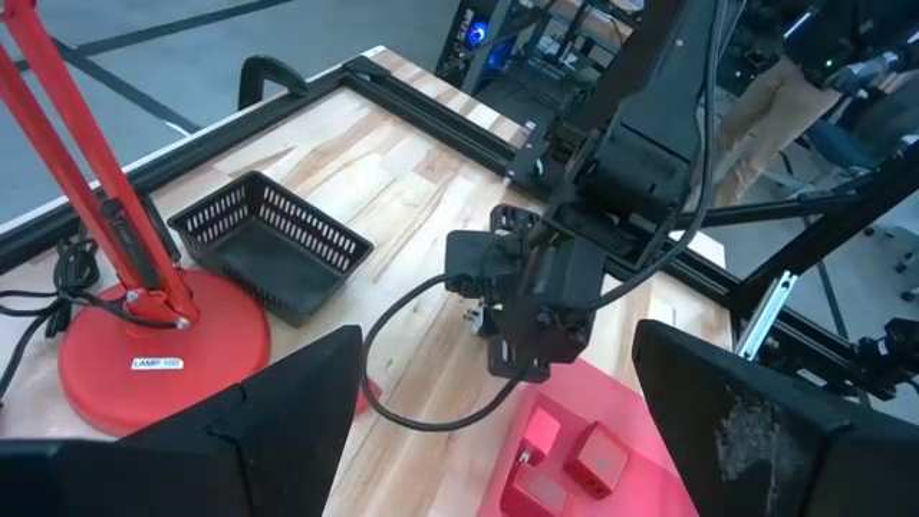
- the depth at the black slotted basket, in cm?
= 49.9
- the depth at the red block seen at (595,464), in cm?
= 43.7
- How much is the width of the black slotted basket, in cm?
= 15.4
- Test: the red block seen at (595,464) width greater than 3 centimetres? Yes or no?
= yes
